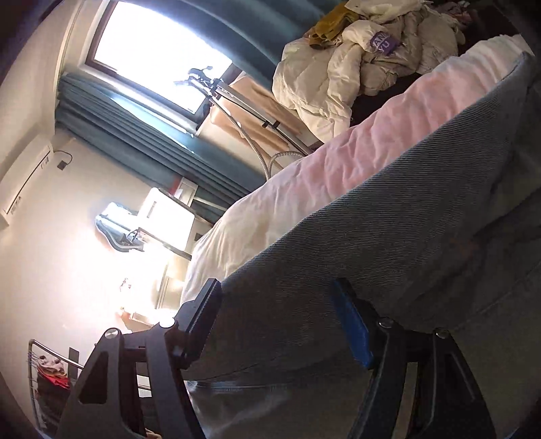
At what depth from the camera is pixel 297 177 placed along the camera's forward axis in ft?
1.186

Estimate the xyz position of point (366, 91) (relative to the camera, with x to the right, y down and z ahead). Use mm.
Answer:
(329, -487, 576)

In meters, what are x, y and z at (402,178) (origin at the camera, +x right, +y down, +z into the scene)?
(0.061, -0.023, 0.083)

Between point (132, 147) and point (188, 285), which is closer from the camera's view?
point (188, 285)

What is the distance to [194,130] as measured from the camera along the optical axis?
4.545 feet

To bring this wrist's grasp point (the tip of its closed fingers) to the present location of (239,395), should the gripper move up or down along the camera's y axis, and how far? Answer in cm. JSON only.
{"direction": "down", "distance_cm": 22.1}

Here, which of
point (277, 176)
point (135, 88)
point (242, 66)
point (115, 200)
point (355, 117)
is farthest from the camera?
point (115, 200)

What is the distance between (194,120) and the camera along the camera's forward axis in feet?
4.560

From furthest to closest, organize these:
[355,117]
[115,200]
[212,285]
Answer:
1. [115,200]
2. [355,117]
3. [212,285]

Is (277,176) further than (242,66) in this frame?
No

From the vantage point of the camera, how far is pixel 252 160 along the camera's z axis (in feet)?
5.123

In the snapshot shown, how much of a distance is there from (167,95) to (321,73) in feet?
3.990

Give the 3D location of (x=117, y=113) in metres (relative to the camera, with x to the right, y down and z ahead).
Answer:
(-1.209, -0.867, 1.056)

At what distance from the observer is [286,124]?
3.736 ft

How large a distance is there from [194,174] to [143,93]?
845 mm

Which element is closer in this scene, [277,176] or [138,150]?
[277,176]

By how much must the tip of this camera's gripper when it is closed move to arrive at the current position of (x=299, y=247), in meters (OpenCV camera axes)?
(0.011, -0.027, -0.030)

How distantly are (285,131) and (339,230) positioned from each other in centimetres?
106.4

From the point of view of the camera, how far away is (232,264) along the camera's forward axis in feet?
1.282

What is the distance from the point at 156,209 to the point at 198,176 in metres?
0.618

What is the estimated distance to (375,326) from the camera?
6.7 cm

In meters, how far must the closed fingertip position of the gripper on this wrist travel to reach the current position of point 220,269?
0.332

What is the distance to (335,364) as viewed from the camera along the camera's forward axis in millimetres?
178

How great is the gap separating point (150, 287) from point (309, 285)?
49.83 inches

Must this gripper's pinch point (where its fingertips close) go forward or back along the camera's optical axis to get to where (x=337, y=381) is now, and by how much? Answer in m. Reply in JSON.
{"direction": "forward", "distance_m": 0.038}

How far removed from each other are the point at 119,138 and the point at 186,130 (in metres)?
0.667

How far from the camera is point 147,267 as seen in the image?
1106 millimetres
